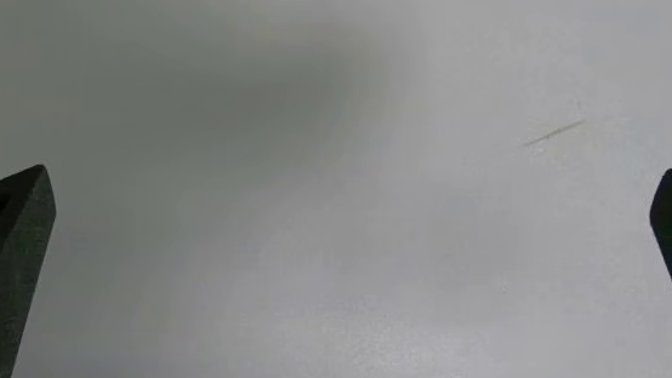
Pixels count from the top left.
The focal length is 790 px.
- Depth reading at point <632, 162>?
- approx. 258 mm
- quick q: point <246, 362> under 100 mm from the cam? Answer yes or no.
- no
- Estimate depth: point <277, 253>.
- approx. 249 mm
- camera to point <484, 176> distance pls
- approx. 254 mm
- point <11, 199> vs point <140, 181>, which is further away
- point <140, 181>
- Estimate depth: point <341, 28>.
- approx. 246 mm
